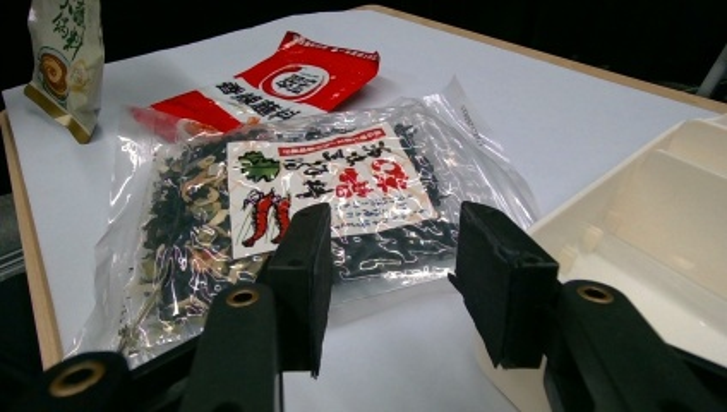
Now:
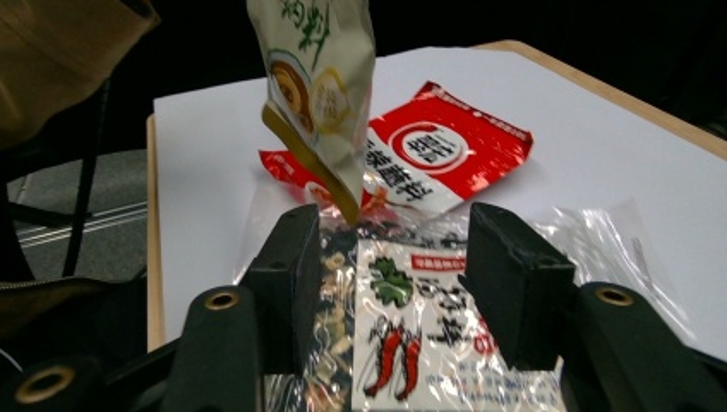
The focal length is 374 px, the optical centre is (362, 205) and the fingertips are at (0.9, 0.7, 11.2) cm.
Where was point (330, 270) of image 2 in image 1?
[202, 168]
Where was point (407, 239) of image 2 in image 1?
[274, 139]
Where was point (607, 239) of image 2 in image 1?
[442, 110]
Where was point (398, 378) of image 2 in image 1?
[273, 229]
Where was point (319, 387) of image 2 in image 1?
[203, 250]
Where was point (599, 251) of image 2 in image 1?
[435, 118]
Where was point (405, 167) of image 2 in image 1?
[275, 100]
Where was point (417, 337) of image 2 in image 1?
[286, 197]
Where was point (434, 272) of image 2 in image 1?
[300, 155]
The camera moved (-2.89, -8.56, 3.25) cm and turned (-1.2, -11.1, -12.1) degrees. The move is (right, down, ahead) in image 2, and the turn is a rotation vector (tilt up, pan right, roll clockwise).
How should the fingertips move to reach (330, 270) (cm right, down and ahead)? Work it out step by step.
Match in image 1: (202, 168)
Lens distortion: small
With the camera's turn undone = (202, 168) rotated by (1.2, 11.1, 12.1) degrees = (292, 139)
Shift in y = 139 - 270 = -131 px
Pixels from centre = 139 - 205 = -66 px
Depth = (focal length * move down - pixels from centre * move ahead) / shift = (374 * (-8.56) - (-66) * 3.25) / (-131) = (-3201.44 - (-214.5)) / (-131) = -2986.94 / (-131) = 22.8 cm
Right of the camera = (x - centre x) * depth / focal length = (330 - 362) * 22.8 / 374 = -2.0 cm
Down from the camera = (y - centre y) * depth / focal length = (270 - 205) * 22.8 / 374 = 4.0 cm
From the fingertips = (right, down, depth) - fingertips = (-2.0, 4.0, 22.8) - (0.9, 0.7, 11.2) = (-2.9, 3.3, 11.6) cm
Between the fingers? no
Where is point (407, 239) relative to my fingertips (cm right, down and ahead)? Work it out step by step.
Match in image 1: (274, 139)
Lens distortion: small
With the camera's turn undone = (274, 139) rotated by (1.2, 11.1, 12.1) degrees = (363, 123)
Shift in y = 123 - 239 = -116 px
Pixels from centre = 123 - 205 = -82 px
Depth = (focal length * move down - pixels from centre * move ahead) / shift = (374 * (-8.56) - (-82) * 3.25) / (-116) = (-3201.44 - (-266.5)) / (-116) = -2934.94 / (-116) = 25.3 cm
Right of the camera = (x - centre x) * depth / focal length = (407 - 362) * 25.3 / 374 = 3.0 cm
Down from the camera = (y - centre y) * depth / focal length = (239 - 205) * 25.3 / 374 = 2.3 cm
From the fingertips = (right, down, depth) - fingertips = (3.0, 2.3, 25.3) - (0.9, 0.7, 11.2) = (2.1, 1.6, 14.1) cm
Between the fingers? no
